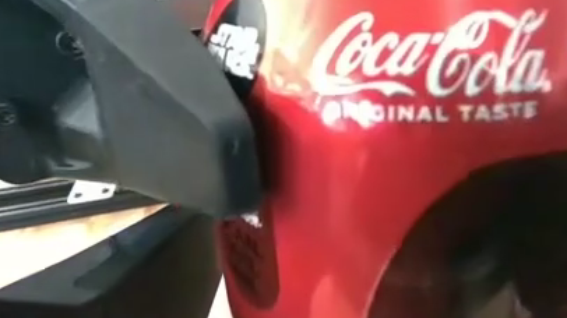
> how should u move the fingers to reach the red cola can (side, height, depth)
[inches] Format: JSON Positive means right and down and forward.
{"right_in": 0.0, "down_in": -1.8, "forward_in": -1.7}
